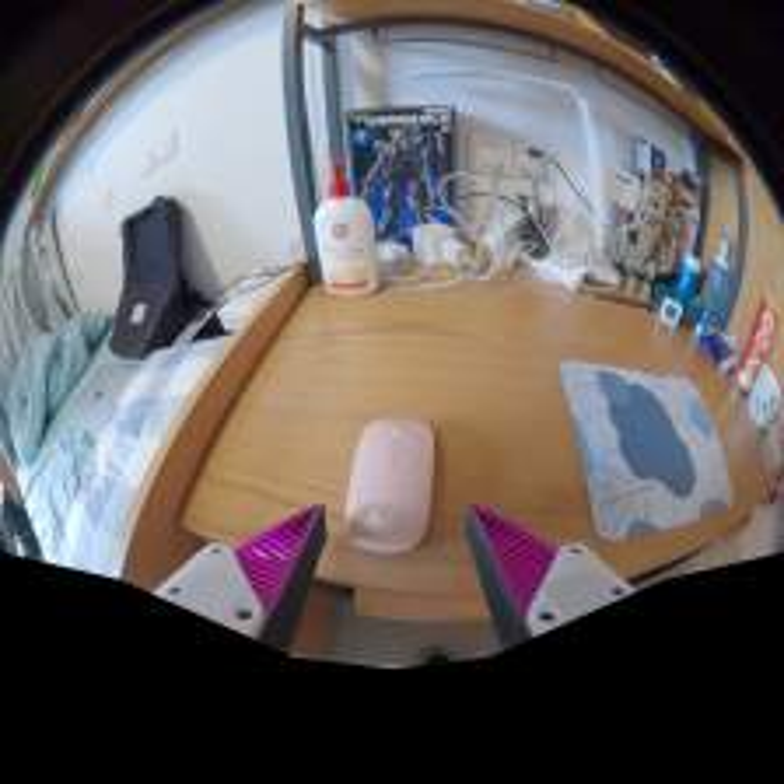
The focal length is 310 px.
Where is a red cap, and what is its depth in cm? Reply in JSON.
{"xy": [337, 187], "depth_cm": 33.1}
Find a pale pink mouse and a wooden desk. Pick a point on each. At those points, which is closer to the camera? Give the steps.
Pale pink mouse: at (390, 484), depth ≈ 21.0 cm
Wooden desk: at (456, 369), depth ≈ 32.3 cm
Compare the depths: 21.0 < 32.3
Closer: pale pink mouse
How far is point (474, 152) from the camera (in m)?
0.448
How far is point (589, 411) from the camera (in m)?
0.268
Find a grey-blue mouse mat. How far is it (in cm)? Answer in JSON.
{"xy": [649, 439], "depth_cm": 23.3}
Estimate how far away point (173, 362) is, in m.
0.440
